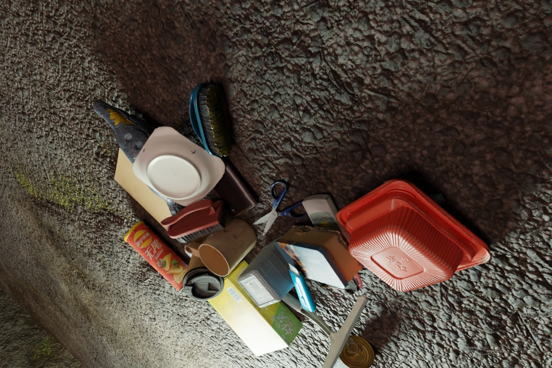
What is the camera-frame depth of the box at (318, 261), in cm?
82.6
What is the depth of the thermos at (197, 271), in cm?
107.3
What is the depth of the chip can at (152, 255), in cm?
127.3
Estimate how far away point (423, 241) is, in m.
0.665
